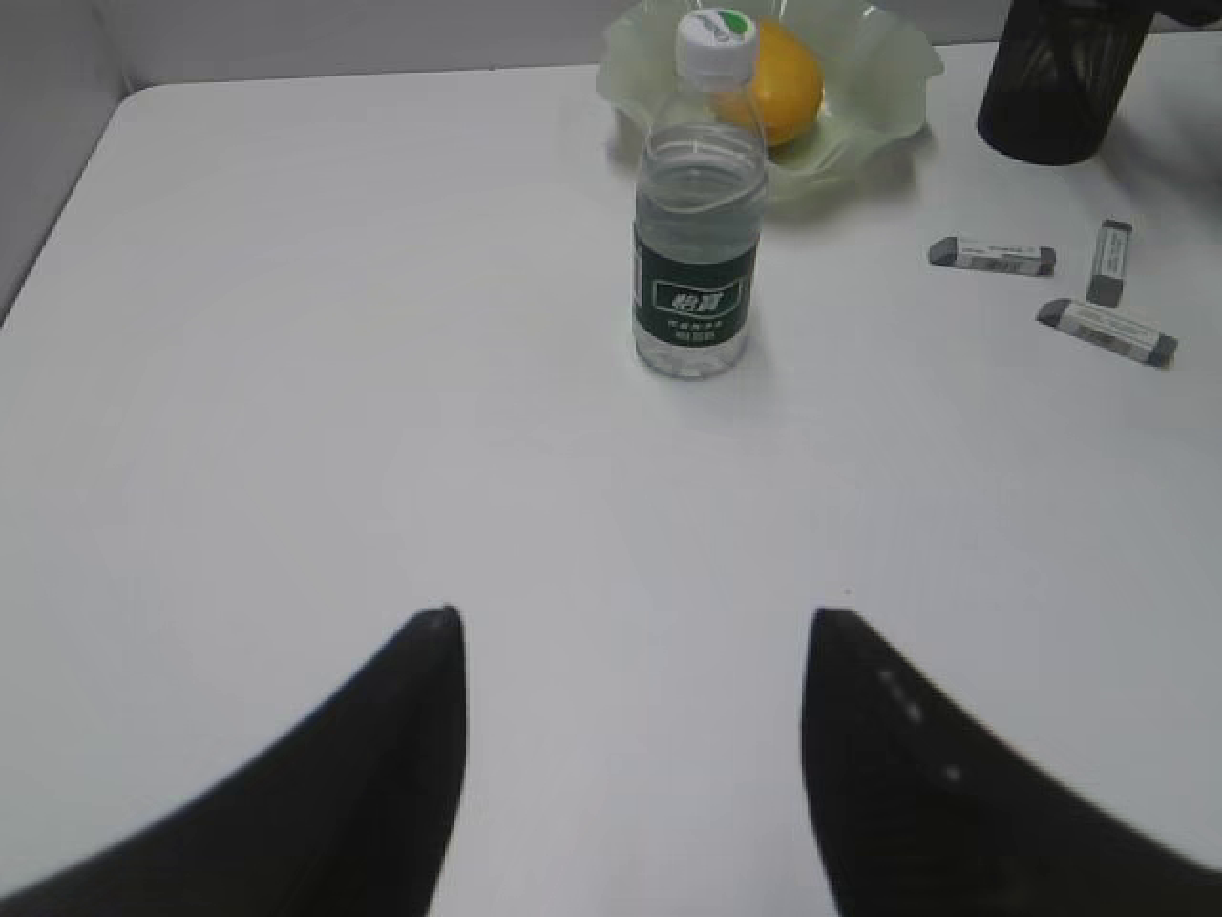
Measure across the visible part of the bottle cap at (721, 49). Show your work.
Actual size ~ 3.1 cm
Endpoints: (676, 49), (757, 49)
Apparent size = 757 - 676 = 81 px
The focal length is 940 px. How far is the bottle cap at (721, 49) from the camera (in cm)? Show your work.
Distance = focal length * actual size / apparent size = 940 * 3.1 / 81 = 36.0 cm
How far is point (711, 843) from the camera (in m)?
0.328
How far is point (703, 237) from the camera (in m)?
0.414
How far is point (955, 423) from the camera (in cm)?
45.6
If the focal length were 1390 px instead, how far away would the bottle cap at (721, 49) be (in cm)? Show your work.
Distance = focal length * actual size / apparent size = 1390 * 3.1 / 81 = 53.2 cm
